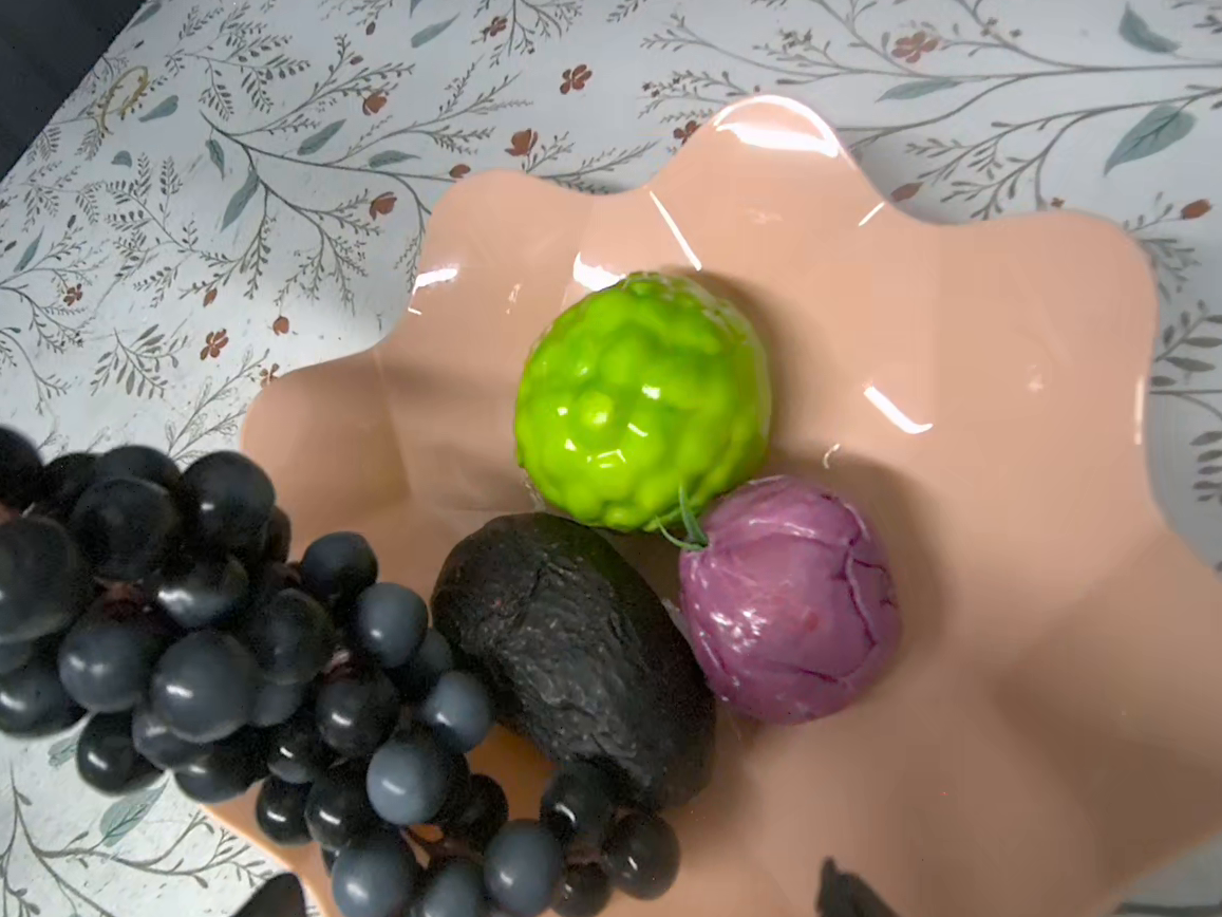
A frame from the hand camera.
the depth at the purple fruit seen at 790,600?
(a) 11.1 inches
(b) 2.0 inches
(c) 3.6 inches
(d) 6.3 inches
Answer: (d) 6.3 inches
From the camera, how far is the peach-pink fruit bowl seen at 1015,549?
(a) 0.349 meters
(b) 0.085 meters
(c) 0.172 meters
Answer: (c) 0.172 meters
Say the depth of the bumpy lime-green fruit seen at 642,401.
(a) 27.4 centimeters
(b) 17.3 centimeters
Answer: (b) 17.3 centimeters
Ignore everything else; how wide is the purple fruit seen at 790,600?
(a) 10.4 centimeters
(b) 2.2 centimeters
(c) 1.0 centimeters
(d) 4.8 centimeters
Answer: (d) 4.8 centimeters
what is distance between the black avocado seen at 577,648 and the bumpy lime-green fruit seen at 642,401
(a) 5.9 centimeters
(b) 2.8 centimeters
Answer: (a) 5.9 centimeters
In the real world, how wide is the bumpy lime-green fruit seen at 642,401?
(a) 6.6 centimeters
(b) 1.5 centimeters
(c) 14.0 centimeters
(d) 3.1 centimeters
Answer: (a) 6.6 centimeters
